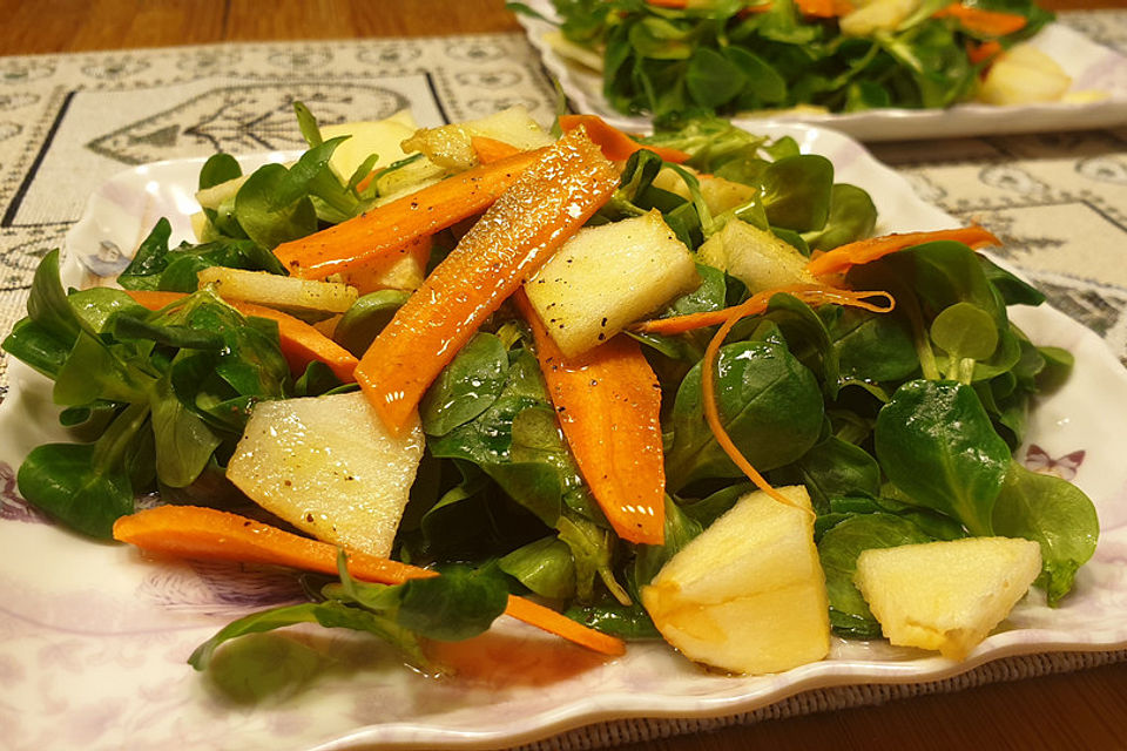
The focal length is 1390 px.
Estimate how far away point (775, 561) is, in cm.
24.8
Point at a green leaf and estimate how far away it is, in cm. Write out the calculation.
Location: (943, 451)
Edges: (899, 387), (991, 532)
Size in the image = sqrt((991 - 899)^2 + (532 - 387)^2) = 172 px
Actual size: about 3.4 cm
Distance = focal length * actual size / size in the image = 1390 * 3.4 / 172 = 27.5 cm
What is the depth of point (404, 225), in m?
0.297
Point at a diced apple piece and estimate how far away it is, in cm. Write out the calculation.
Location: (328, 467)
Edges: (243, 437), (405, 498)
Size in the image = sqrt((405 - 243)^2 + (498 - 437)^2) = 173 px
Actual size: about 3.3 cm
Distance = focal length * actual size / size in the image = 1390 * 3.3 / 173 = 26.5 cm
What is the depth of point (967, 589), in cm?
25.0
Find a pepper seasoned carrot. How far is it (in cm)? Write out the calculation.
Location: (308, 555)
Edges: (117, 520), (621, 640)
Size in the image = sqrt((621 - 117)^2 + (640 - 520)^2) = 518 px
Actual size: about 9.6 cm
Distance = focal length * actual size / size in the image = 1390 * 9.6 / 518 = 25.8 cm
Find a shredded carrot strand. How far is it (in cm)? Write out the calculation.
Location: (760, 305)
Edges: (633, 326), (886, 293)
Size in the image = sqrt((886 - 633)^2 + (326 - 293)^2) = 255 px
Actual size: about 5.2 cm
Distance = focal length * actual size / size in the image = 1390 * 5.2 / 255 = 28.3 cm
